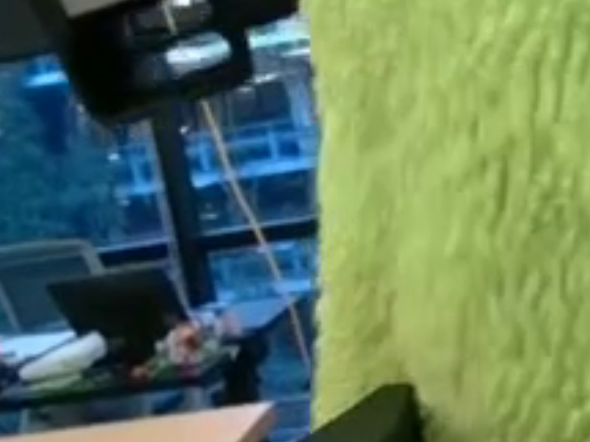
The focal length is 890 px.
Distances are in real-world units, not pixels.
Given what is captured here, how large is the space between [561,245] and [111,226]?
3678 mm

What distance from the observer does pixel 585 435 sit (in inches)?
3.55

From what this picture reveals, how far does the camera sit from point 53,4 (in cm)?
19.0

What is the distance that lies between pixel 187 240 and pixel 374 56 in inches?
141.06

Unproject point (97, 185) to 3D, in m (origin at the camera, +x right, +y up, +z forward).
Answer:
(-0.733, 0.130, 3.690)

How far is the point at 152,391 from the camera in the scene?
1977mm

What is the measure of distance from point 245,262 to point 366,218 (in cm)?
354.3

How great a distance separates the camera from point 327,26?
109 millimetres

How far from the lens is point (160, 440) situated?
44.85 inches

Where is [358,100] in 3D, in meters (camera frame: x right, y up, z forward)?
(0.008, 0.014, 0.107)

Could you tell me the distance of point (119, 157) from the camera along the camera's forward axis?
3658mm

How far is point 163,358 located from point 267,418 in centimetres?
91.2

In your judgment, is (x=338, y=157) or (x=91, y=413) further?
(x=91, y=413)

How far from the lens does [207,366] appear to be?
1.979 metres

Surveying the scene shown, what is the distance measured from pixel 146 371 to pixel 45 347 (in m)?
0.476

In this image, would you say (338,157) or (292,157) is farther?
(292,157)

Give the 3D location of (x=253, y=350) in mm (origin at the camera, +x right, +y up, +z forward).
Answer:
(-89, -307, 2160)

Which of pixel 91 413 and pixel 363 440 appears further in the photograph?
pixel 91 413

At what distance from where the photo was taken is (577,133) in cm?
9.3

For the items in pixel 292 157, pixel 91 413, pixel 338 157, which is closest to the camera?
pixel 338 157

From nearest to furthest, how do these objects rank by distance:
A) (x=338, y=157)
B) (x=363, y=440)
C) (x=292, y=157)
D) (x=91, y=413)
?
(x=363, y=440), (x=338, y=157), (x=91, y=413), (x=292, y=157)

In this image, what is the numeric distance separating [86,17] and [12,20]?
3.628m

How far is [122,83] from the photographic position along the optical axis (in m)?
0.204
